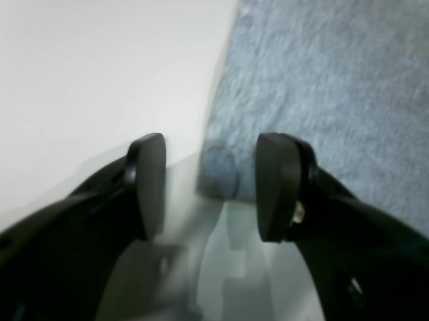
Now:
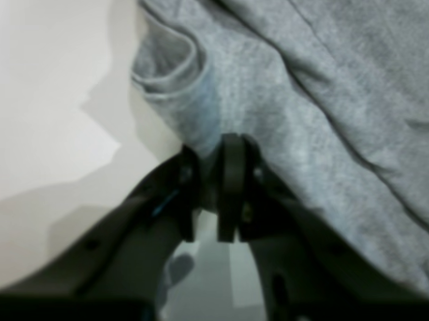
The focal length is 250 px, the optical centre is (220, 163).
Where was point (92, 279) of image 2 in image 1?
on the gripper
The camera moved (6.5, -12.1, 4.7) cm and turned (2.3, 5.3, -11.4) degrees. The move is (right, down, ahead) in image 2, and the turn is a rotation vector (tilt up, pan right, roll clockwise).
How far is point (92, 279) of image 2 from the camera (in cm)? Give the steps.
In image 1: it moves with the camera, so can't triangulate
Depth by eye ≈ 5.2 cm
